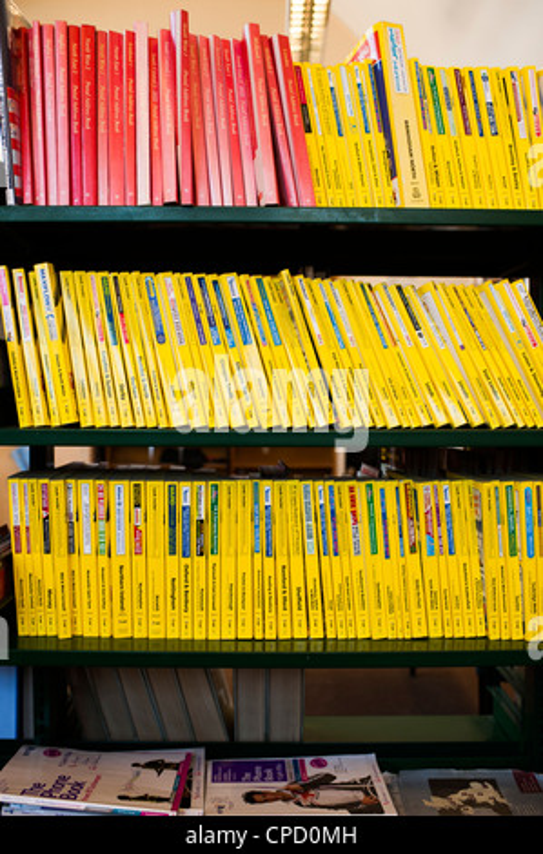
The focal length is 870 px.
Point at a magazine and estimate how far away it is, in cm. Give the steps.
Position in the image: (296, 787)
Edges: (206, 787), (385, 787)
Span in the image = 385 - 206 = 179 px
Real span: about 27.7 cm
Distance = focal length * real span / span in the image = 870 * 27.7 / 179 = 134.6 cm
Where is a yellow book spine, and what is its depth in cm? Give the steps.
Position in the image: (120, 558)
Edges: (118, 480), (122, 636)
Span in the image = sqrt((122 - 118)^2 + (636 - 480)^2) = 156 px
Real span: about 24.1 cm
Distance = focal length * real span / span in the image = 870 * 24.1 / 156 = 134.4 cm
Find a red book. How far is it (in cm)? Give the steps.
Position in the image: (184, 104)
Edges: (180, 9), (187, 204)
Span in the image = sqrt((187 - 180)^2 + (204 - 9)^2) = 195 px
Real span: about 28.7 cm
Distance = focal length * real span / span in the image = 870 * 28.7 / 195 = 128.0 cm
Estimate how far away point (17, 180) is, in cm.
128.8
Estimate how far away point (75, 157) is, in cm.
130.2
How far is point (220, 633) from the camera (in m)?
1.341
